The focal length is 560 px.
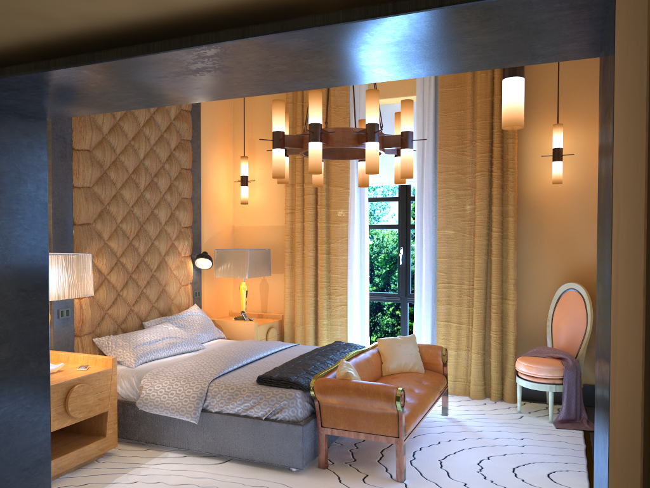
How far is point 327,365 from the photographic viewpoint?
4225 mm

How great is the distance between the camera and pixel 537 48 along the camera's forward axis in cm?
173

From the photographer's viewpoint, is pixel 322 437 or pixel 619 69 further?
pixel 322 437

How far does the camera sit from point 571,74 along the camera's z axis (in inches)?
204

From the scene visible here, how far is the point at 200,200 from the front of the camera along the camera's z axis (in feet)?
19.5

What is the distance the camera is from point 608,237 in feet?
4.53

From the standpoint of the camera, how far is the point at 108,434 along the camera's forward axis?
154 inches

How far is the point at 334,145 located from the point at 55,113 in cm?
175

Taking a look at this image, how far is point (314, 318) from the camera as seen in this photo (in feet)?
19.9

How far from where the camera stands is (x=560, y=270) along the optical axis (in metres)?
5.26

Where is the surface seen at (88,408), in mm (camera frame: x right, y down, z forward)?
(-1553, 1004, 3696)

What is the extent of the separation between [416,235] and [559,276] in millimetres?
1393

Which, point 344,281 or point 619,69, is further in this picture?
point 344,281

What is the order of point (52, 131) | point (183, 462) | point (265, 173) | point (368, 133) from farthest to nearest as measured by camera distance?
point (265, 173)
point (52, 131)
point (183, 462)
point (368, 133)

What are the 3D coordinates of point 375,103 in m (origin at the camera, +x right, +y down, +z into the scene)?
(0.32, -0.97, 3.57)

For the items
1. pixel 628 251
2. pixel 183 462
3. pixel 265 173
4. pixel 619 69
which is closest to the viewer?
pixel 628 251

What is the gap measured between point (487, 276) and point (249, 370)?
8.25ft

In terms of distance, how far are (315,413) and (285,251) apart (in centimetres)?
258

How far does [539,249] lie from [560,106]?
1.34 metres

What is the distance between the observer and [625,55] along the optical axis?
1.06m

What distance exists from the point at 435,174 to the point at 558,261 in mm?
1432

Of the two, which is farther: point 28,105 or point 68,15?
point 28,105

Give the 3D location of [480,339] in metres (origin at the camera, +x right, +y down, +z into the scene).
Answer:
(1.47, 0.79, 5.34)
